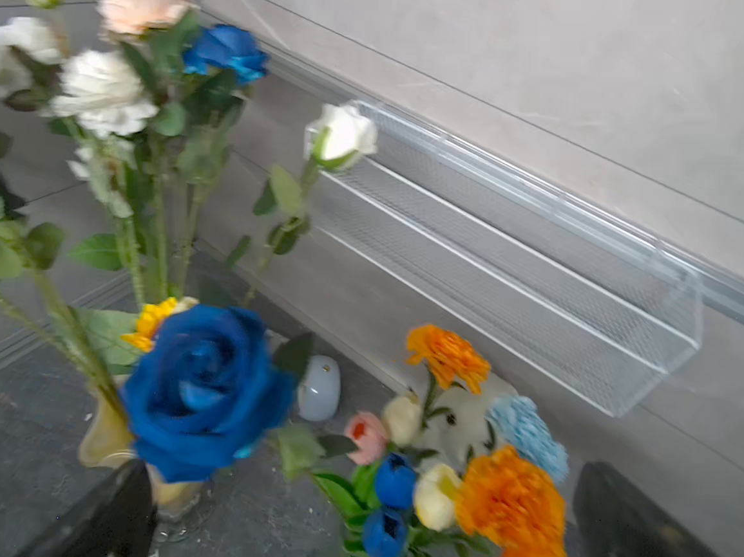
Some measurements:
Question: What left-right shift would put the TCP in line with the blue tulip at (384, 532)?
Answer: right 7 millimetres

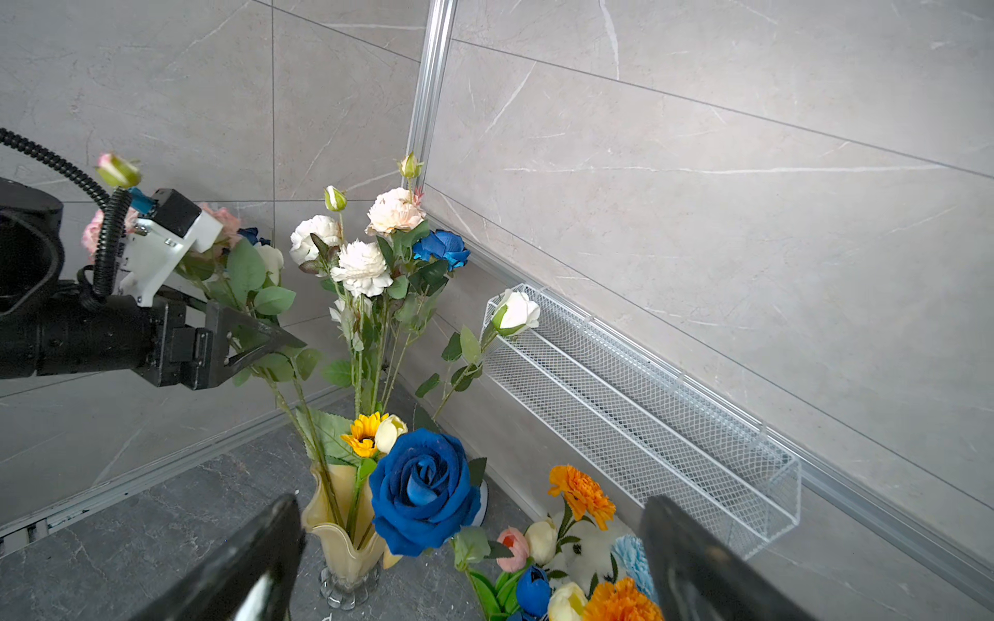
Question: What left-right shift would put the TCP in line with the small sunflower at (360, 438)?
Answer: left 160 millimetres

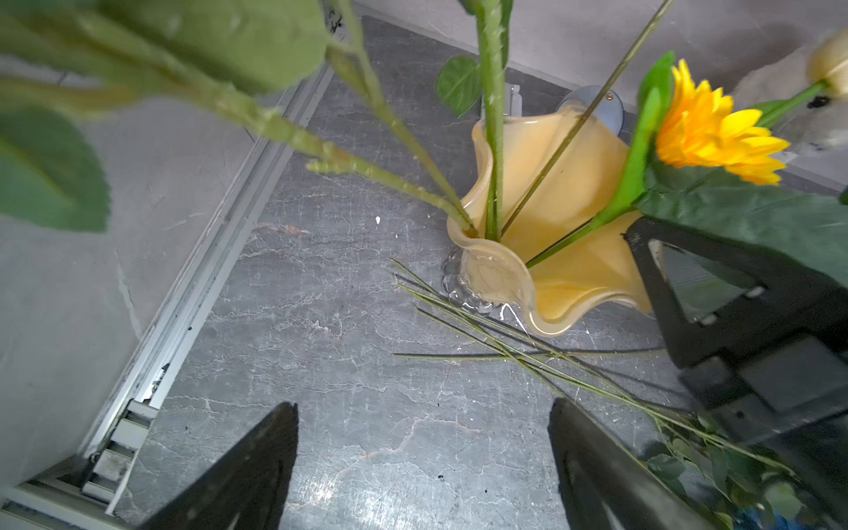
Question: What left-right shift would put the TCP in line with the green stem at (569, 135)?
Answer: right 103 millimetres

